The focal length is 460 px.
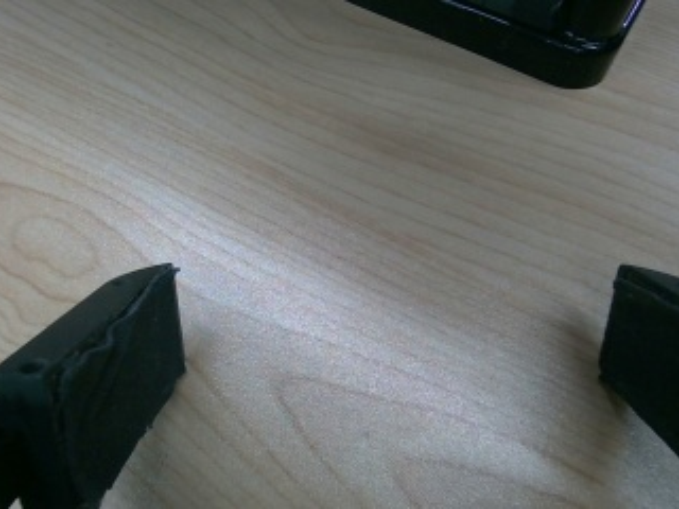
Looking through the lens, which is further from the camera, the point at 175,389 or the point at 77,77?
the point at 77,77

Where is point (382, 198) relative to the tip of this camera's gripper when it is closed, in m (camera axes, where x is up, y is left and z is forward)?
(0.023, 0.001, 0.004)

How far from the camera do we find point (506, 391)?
0.094 m

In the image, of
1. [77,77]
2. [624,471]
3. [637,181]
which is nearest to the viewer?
[624,471]

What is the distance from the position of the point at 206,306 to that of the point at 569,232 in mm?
88

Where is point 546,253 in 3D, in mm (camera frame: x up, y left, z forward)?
(0, -49, 108)

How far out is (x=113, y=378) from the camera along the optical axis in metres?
0.066

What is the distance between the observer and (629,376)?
79 mm

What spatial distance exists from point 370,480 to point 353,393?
0.054 ft

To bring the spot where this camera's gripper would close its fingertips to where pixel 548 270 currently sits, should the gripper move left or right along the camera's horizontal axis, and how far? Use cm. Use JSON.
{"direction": "right", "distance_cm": 3.7}

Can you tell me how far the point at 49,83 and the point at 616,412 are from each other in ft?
0.562

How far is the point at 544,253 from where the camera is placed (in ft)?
0.354

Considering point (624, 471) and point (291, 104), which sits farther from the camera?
point (291, 104)

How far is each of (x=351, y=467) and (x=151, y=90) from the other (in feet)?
0.381

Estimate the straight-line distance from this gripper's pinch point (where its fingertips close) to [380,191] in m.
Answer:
0.025

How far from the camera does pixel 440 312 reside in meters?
0.102

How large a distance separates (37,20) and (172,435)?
0.144m

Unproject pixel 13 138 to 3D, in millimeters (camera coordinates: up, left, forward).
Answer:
(32, 90, 128)

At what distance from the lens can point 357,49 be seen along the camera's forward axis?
0.466 ft

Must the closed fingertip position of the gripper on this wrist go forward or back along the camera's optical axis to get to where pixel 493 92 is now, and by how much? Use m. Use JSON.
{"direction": "forward", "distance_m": 0.020}

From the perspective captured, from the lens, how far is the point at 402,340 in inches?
3.91

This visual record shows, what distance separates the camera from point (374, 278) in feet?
0.348

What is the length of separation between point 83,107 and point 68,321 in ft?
0.301

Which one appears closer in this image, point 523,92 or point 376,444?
point 376,444

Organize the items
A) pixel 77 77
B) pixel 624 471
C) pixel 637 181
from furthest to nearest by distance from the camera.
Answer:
pixel 77 77 → pixel 637 181 → pixel 624 471

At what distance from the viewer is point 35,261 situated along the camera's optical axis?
11.1 centimetres

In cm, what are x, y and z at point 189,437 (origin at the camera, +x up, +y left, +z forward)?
(-3.6, 2.9, 9.1)
